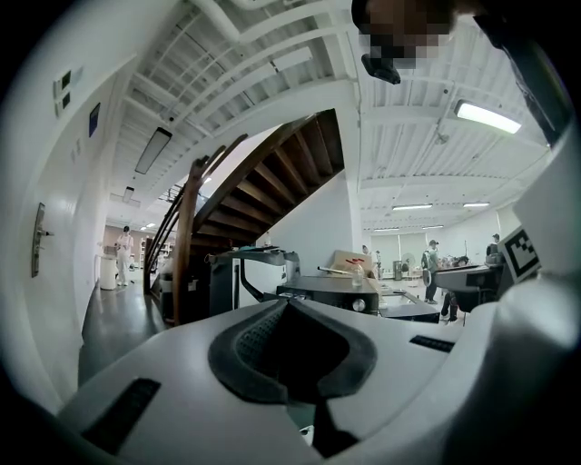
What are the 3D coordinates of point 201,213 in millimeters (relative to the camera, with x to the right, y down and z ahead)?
(-1043, -210, 1489)

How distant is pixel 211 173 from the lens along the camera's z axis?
147.6 centimetres

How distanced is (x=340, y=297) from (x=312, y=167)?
1.686 m

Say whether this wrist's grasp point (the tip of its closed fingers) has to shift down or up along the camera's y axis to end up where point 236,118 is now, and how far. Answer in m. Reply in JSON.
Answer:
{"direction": "up", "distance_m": 1.268}

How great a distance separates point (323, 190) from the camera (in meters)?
2.252

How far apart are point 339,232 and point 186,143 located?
274.3 centimetres

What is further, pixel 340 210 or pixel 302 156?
pixel 340 210

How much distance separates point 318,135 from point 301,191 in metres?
0.915

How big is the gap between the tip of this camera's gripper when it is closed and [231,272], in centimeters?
109.3

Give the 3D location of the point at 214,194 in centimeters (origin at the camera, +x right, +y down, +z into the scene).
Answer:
(-82.6, -41.5, 142.3)

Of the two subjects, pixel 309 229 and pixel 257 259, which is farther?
pixel 309 229

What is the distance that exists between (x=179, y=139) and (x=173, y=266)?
1777 millimetres

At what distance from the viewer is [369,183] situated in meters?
2.524

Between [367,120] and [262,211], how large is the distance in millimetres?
1839

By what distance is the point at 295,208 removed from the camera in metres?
2.371

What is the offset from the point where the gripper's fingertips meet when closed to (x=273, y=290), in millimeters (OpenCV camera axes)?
(-117, 416, 923)

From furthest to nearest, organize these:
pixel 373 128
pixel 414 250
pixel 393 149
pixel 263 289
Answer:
pixel 414 250, pixel 393 149, pixel 373 128, pixel 263 289

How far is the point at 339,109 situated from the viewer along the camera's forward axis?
0.985m

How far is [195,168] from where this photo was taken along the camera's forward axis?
5.139 ft

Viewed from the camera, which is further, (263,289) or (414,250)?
(414,250)

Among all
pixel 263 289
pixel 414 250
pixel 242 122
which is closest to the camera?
pixel 263 289

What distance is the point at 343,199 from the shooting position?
213.8 cm

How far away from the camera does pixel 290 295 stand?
2.522 feet

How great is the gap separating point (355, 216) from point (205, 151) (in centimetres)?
254.5

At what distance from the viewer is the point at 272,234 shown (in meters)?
2.462

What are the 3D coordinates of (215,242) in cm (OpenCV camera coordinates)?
(-114.5, 18.7, 203.2)

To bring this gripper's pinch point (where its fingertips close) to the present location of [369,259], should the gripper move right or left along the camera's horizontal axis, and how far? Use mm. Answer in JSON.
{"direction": "right", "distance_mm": 1160}
